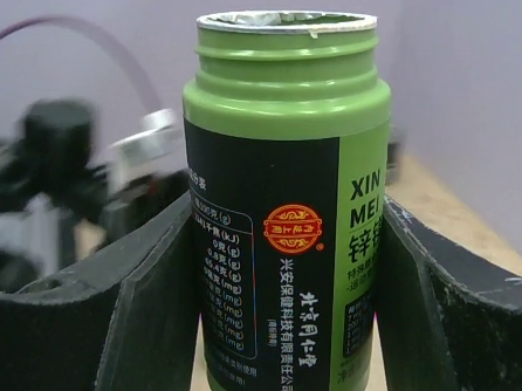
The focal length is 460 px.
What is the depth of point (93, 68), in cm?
78.3
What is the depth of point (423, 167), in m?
0.999
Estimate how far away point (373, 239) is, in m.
0.111
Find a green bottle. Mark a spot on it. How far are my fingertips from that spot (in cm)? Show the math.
Where the fingertips would meet: at (289, 199), depth ≈ 14.9 cm
Green bottle: at (284, 242), depth ≈ 9.9 cm
Forward = object depth - fingertip depth = 9.9 - 14.9 = -5.0 cm
Right of the fingertips ≈ 0.0 cm
Down from the fingertips ≈ 0.3 cm
Total distance = √(forward² + right² + down²) = √((-5.0)² + 0.0² + 0.3²) = 5.0 cm
